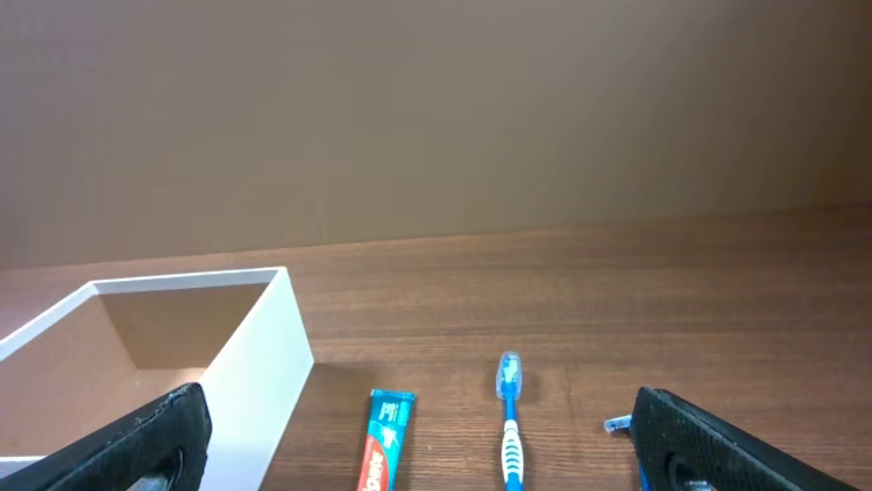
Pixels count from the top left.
How much more must the gripper move forward for its fingers to be level with the box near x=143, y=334?
1) 619 mm
2) 255 mm
3) 964 mm
4) 398 mm
2
Determine whether the box is positioned to the right of the gripper in the frame.
1) No
2) Yes
1
how far to the blue toothbrush from the fingertips
1) 164 mm
2) 102 mm
3) 64 mm
4) 263 mm
4
Relative to the hand, does the toothpaste tube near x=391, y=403 fall on the left or right?
1) left
2) right
1
What forward advance puts the fingertips level with the toothpaste tube?
1) 184 mm
2) 324 mm
1
